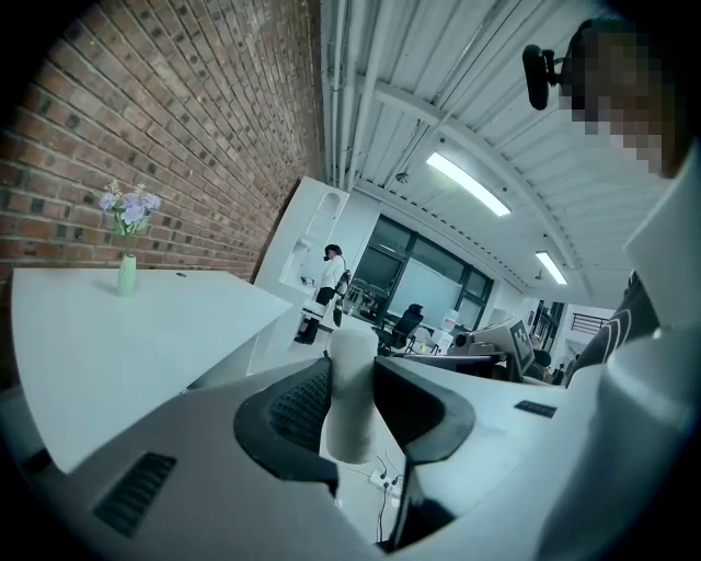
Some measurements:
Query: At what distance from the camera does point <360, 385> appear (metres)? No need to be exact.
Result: 0.09 metres
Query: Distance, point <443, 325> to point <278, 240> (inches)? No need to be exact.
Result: 135 inches
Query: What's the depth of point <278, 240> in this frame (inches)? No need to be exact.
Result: 67 inches
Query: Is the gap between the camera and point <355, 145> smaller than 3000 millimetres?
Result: yes
